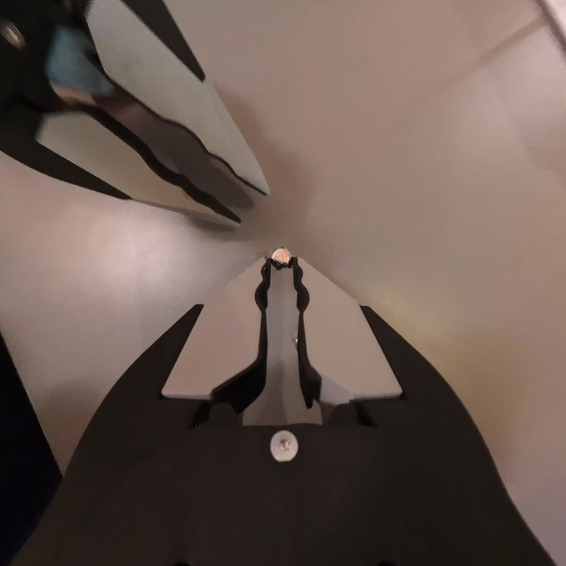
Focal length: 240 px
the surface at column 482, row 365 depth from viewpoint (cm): 18.1
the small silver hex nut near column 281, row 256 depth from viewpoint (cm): 14.5
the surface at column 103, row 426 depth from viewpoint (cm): 5.6
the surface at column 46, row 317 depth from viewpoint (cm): 19.1
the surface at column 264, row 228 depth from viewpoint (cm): 19.0
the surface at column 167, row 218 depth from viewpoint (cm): 19.3
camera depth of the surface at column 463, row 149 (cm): 18.9
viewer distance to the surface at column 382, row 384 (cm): 6.6
